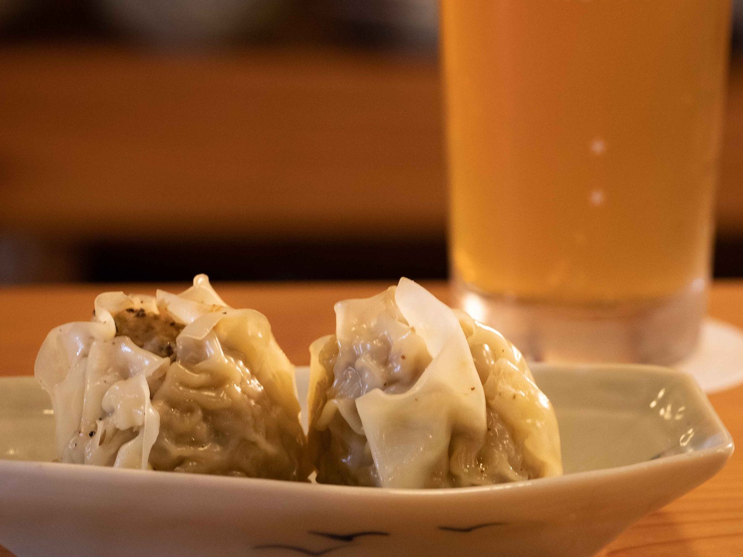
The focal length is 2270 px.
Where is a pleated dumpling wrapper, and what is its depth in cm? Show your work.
Pixel: (174, 387)
Edges: (37, 360), (299, 414)
Size in the image = √((299 − 37)² + (414 − 360)²) = 268 px
Real size ≈ 5.0 cm
Distance from the camera = focal length × real size ÷ size in the image = 2270 × 5.0 ÷ 268 = 42.4 cm
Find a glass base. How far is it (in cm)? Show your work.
Pixel: (593, 327)
Edges: (456, 303), (698, 333)
Size in the image = √((698 − 456)² + (333 − 303)²) = 244 px
Real size ≈ 5.6 cm
Distance from the camera = focal length × real size ÷ size in the image = 2270 × 5.6 ÷ 244 = 52.1 cm
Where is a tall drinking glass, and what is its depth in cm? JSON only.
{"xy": [587, 5], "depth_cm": 50.4}
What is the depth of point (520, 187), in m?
0.520
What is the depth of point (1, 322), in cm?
55.2
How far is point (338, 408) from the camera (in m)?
0.426
